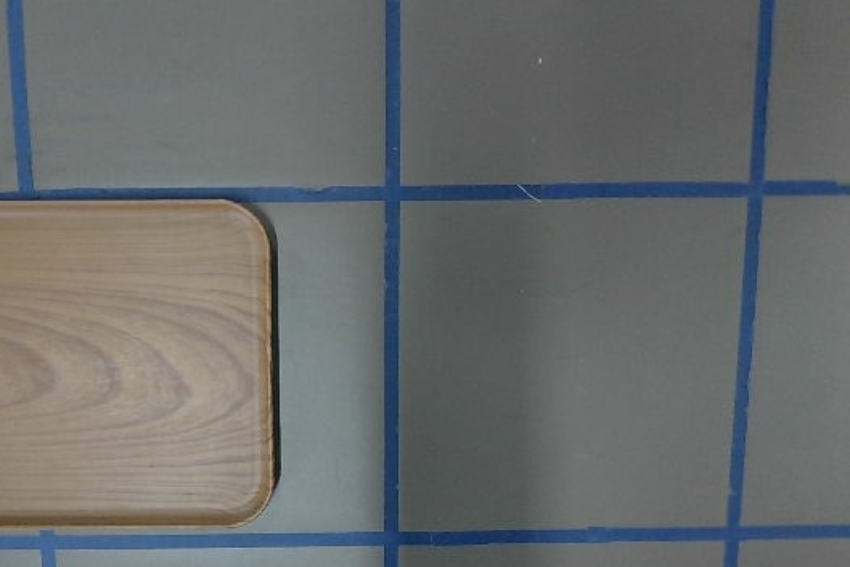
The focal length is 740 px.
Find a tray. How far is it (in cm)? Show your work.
Location: (44, 365)
Opposite edges: (49, 201), (49, 526)
Apparent size = 526 - 201 = 325 px
Real size: about 22.5 cm
Depth = focal length * real size / apparent size = 740 * 22.5 / 325 = 51.2 cm
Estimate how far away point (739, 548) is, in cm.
52.9
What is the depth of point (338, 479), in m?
0.521
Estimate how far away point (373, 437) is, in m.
0.517
